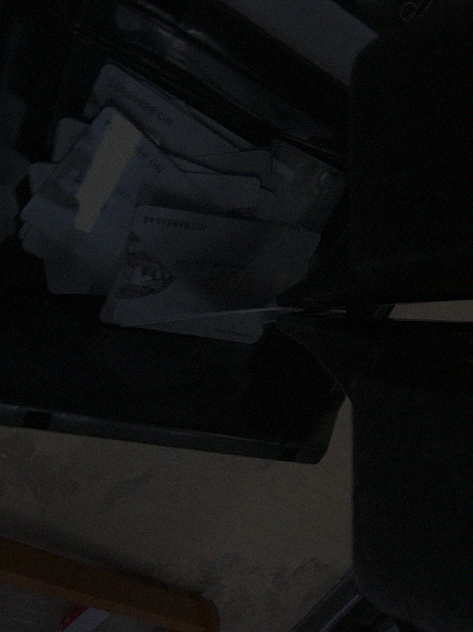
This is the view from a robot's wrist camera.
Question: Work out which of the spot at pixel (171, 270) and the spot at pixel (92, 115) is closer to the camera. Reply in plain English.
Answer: I'd say the spot at pixel (92, 115).

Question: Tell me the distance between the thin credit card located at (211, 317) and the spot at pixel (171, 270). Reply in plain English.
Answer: 30 millimeters

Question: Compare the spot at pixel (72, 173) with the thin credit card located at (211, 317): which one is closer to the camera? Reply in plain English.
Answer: The spot at pixel (72, 173) is nearer.

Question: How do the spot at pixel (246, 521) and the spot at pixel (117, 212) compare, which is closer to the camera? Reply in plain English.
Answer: The spot at pixel (117, 212), it seems.

